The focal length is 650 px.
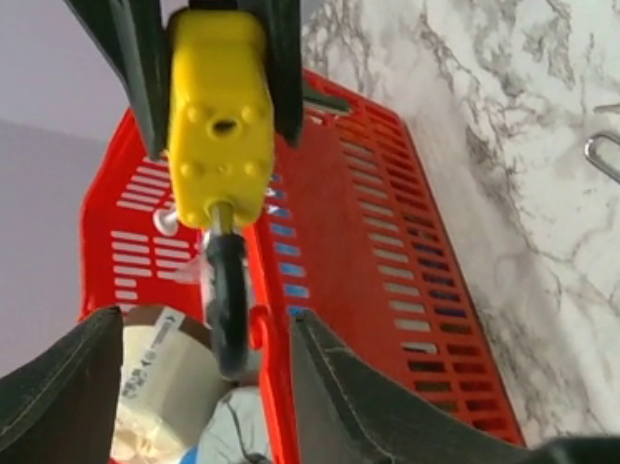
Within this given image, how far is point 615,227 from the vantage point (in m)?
0.47

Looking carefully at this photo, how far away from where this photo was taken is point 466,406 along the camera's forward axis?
0.47 meters

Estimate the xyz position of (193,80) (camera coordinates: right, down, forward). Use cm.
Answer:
(-2.8, -3.6, 15.2)

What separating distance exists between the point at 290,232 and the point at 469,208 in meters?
0.20

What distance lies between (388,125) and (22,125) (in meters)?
0.60

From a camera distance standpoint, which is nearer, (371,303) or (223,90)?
(223,90)

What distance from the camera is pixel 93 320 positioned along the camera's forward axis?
13.4cm

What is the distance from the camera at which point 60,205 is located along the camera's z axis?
0.91m

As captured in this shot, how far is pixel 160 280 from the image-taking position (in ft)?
2.35

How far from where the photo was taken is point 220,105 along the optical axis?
0.490 ft

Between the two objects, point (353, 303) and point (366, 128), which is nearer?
point (353, 303)

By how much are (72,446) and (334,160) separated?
44.9 centimetres

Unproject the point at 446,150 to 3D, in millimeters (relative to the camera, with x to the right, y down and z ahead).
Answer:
(123, -74, 612)

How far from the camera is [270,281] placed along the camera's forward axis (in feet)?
1.29

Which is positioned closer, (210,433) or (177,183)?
(177,183)

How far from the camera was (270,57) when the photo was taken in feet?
0.57

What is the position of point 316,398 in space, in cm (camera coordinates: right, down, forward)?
(0.1, 2.8, 10.9)

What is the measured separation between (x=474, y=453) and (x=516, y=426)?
1.530ft

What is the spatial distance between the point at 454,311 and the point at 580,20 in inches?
9.45

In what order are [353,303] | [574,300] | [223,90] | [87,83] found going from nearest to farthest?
[223,90] → [353,303] → [574,300] → [87,83]

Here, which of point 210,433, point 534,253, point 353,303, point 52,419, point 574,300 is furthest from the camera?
point 534,253

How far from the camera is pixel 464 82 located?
23.80 inches
